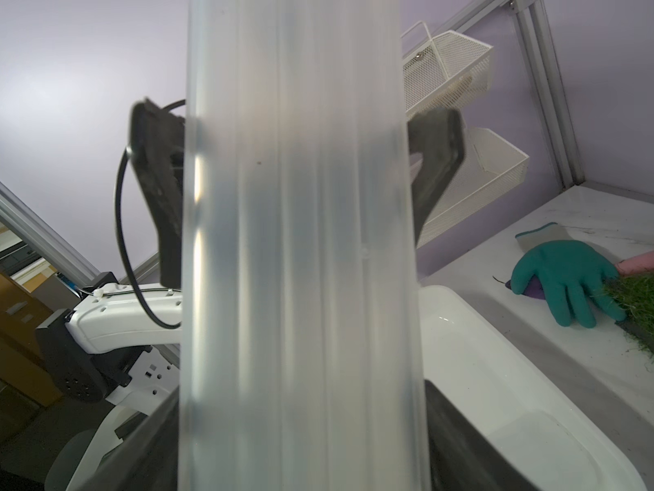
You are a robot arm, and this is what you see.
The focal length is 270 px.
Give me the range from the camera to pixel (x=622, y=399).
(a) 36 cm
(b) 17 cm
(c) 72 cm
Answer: (a)
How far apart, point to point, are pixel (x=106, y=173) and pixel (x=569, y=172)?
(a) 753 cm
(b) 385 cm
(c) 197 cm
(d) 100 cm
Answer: (d)
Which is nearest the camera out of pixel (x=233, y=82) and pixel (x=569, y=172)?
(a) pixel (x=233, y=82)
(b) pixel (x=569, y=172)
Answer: (a)
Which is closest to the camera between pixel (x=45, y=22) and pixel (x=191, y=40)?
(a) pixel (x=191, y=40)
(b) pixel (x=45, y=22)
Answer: (a)
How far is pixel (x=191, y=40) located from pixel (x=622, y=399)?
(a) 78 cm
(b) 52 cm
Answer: (b)
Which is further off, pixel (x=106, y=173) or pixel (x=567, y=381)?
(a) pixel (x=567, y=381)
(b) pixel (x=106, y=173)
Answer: (b)
